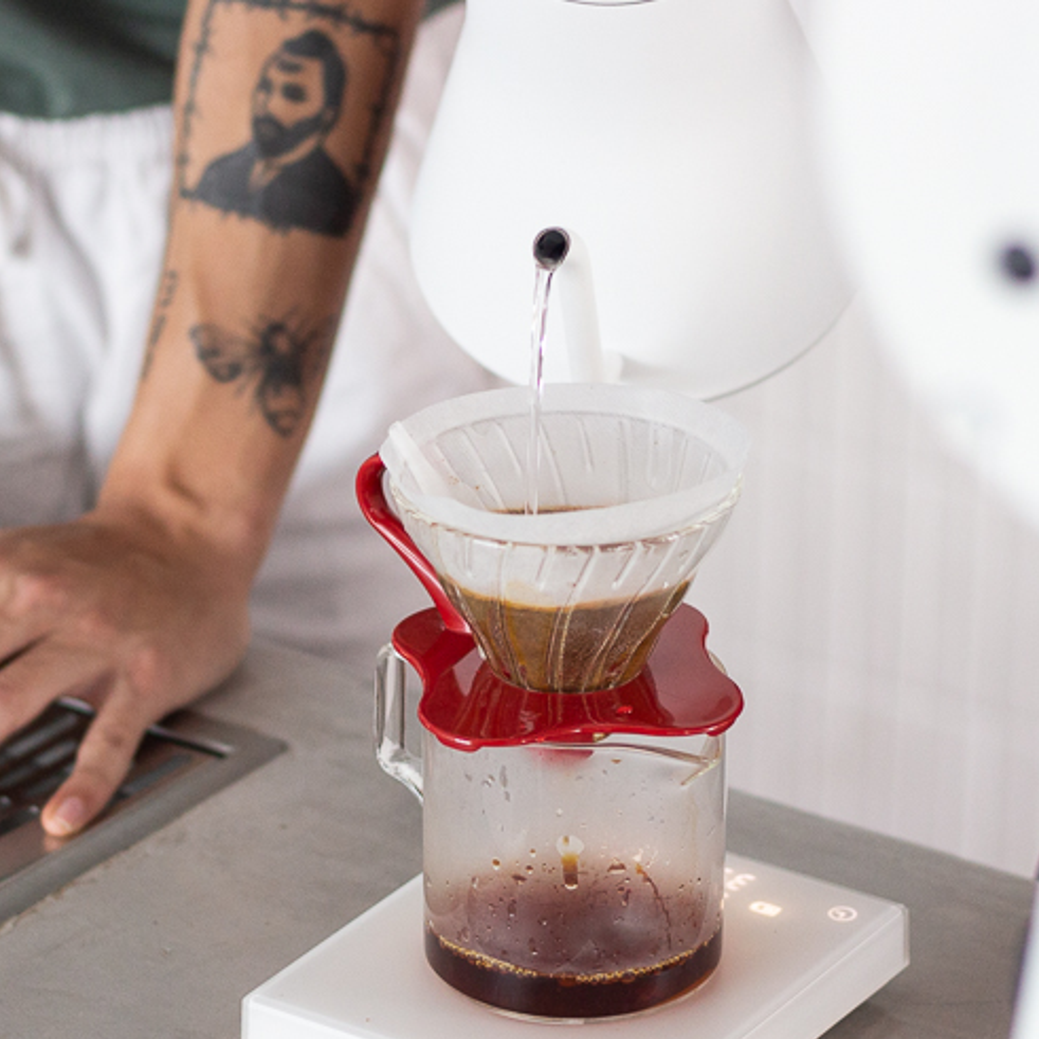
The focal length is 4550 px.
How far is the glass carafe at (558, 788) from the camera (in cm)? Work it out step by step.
Endpoints: (671, 616), (671, 1001)
True size ≈ 13.0 cm
Apparent size = 1001 - 616 = 385 px
Depth = focal length · true size / apparent size = 4550 · 13.0 / 385 = 153.6 cm
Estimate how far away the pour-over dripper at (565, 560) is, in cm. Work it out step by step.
Endpoints: (358, 496), (738, 496)
True size ≈ 12.6 cm
Apparent size = 738 - 358 = 380 px
Depth = focal length · true size / apparent size = 4550 · 12.6 / 380 = 150.9 cm
